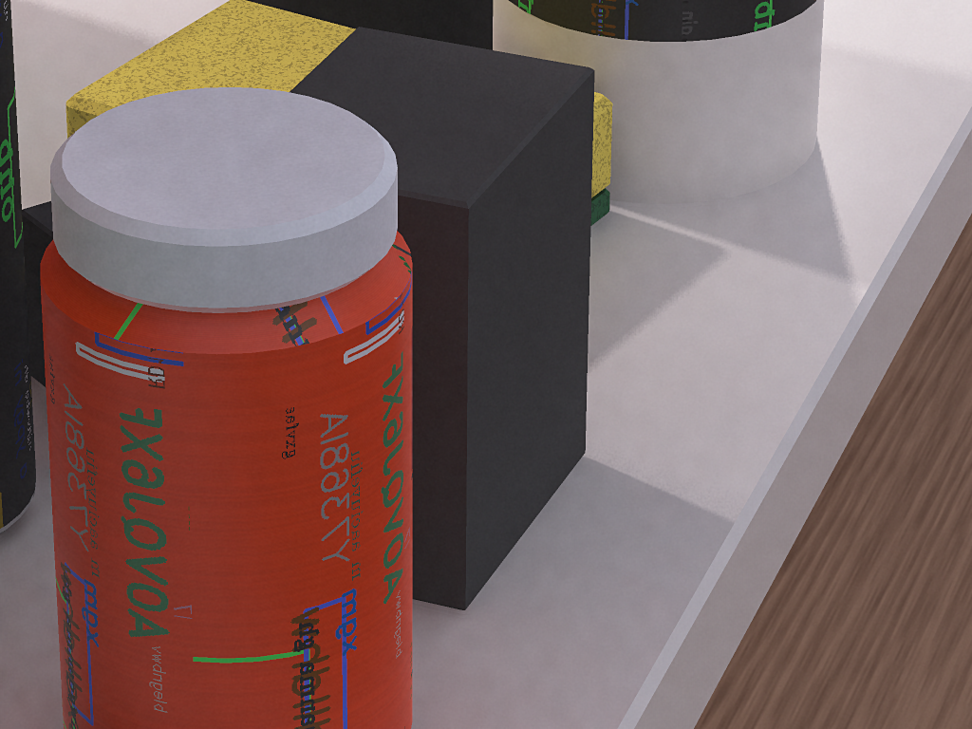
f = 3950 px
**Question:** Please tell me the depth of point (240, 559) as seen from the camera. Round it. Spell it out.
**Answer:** Sixty-five centimetres

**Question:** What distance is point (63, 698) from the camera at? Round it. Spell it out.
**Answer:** Sixty-nine centimetres

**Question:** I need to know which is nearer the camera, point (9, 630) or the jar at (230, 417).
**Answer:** The jar at (230, 417)

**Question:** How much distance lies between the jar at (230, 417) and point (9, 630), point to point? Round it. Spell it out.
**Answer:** Twelve centimetres

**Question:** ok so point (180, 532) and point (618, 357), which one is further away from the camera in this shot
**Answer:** Point (618, 357)

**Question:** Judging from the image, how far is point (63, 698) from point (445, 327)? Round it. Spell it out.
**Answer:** Ten centimetres

